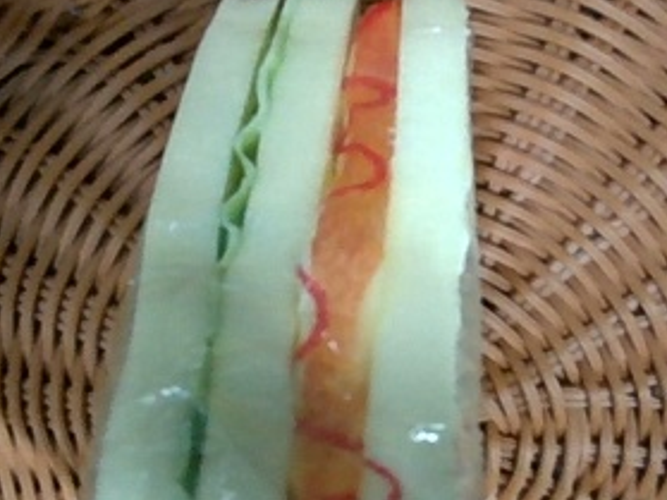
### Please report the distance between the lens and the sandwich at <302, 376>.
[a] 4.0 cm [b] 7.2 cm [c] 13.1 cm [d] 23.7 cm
[c] 13.1 cm

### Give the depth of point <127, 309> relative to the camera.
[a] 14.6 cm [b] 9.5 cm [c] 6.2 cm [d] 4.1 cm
[a] 14.6 cm

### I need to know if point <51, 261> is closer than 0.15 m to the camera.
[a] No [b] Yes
[a] No

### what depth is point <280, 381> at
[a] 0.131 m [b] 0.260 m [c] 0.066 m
[a] 0.131 m

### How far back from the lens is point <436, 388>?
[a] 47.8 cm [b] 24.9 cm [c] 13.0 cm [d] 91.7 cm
[c] 13.0 cm

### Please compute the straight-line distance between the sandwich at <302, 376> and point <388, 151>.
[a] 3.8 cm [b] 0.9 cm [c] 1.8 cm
[a] 3.8 cm

